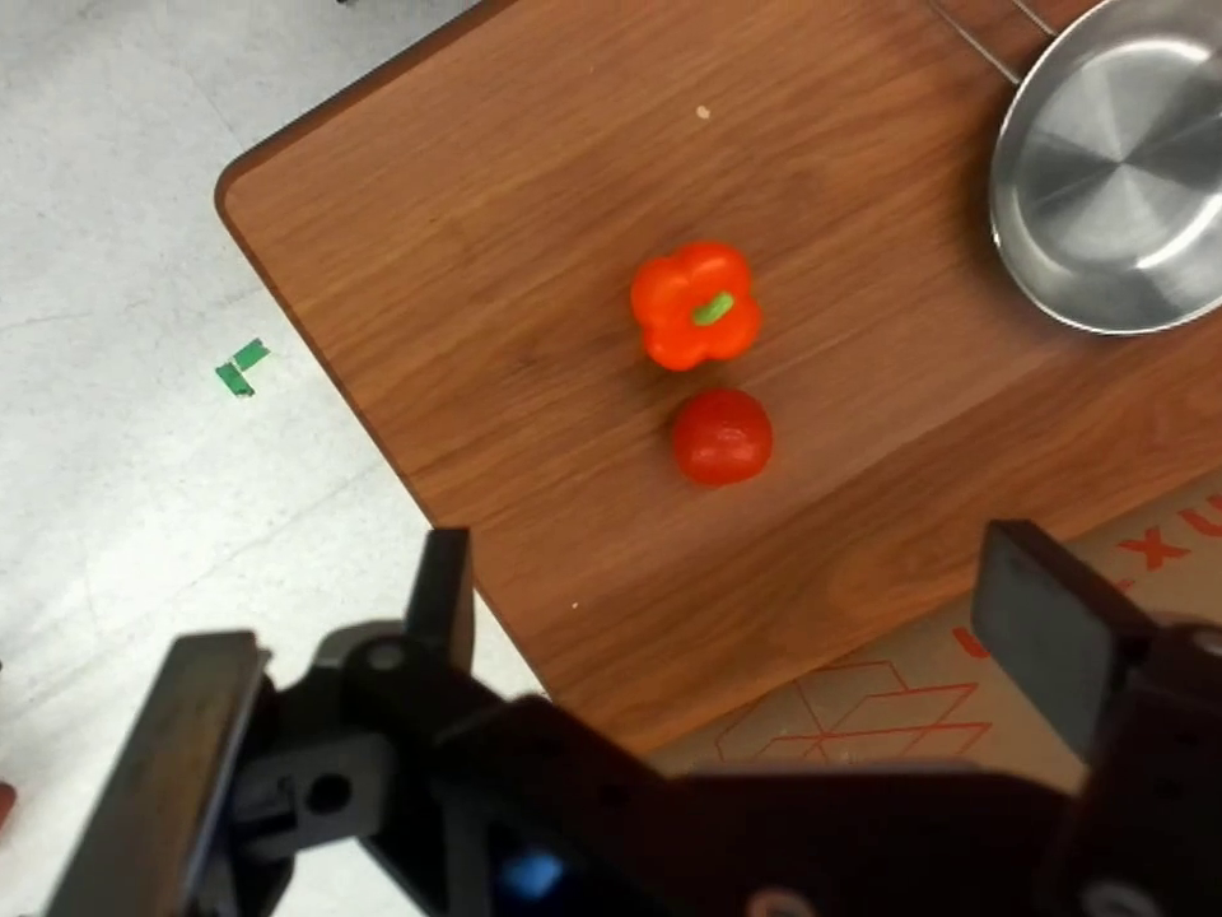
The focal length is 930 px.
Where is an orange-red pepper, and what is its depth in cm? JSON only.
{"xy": [695, 307], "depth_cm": 33.8}
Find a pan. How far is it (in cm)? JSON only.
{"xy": [1165, 135], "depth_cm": 38.0}
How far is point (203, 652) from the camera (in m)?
0.11
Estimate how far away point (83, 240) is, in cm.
105.9
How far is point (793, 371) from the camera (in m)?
0.41
